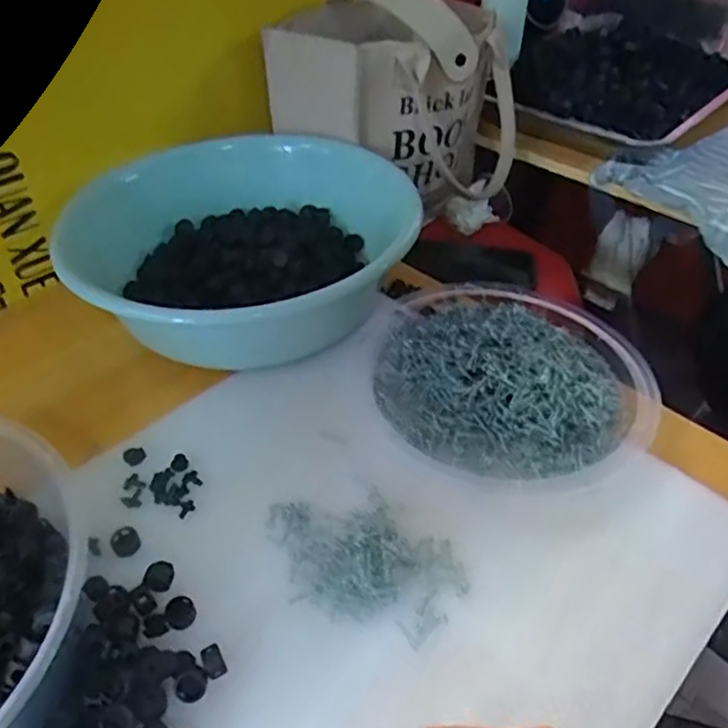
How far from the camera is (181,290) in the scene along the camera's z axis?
0.609 m

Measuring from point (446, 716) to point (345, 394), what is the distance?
24.6 cm

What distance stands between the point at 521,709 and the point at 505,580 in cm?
7.7

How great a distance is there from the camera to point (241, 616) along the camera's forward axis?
1.349ft

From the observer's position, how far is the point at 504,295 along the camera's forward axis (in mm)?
624

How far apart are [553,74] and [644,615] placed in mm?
645

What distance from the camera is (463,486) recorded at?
1.545 feet

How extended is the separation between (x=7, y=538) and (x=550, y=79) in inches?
29.71

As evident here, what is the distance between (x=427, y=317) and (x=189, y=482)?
25.5 centimetres

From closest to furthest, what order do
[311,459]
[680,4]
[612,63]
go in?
[311,459]
[612,63]
[680,4]

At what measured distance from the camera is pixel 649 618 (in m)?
0.419

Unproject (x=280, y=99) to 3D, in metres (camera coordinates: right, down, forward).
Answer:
(-0.089, -0.282, 0.706)

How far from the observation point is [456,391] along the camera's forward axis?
51.9 cm

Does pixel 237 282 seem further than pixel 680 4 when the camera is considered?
No

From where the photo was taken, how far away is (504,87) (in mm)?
724

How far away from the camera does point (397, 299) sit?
0.640 metres

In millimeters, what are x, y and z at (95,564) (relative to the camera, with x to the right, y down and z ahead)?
(-175, 131, 432)

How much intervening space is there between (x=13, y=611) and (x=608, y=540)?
0.372 m

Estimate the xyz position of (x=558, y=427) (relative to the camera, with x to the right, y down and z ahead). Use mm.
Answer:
(145, 48, 494)

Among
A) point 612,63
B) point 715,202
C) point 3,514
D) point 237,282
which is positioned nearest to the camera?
point 3,514

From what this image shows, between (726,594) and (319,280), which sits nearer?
(726,594)

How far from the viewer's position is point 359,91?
651 mm

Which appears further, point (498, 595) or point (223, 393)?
point (223, 393)
